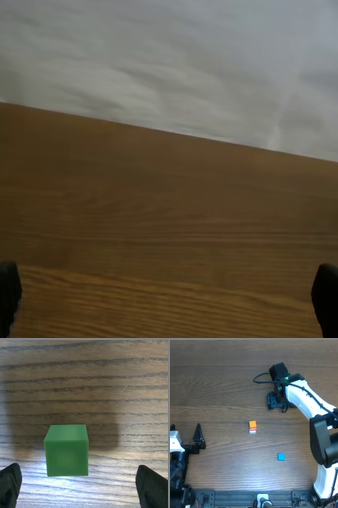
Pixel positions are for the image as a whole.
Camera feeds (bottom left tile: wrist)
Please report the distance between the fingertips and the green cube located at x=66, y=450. About 1.8 centimetres
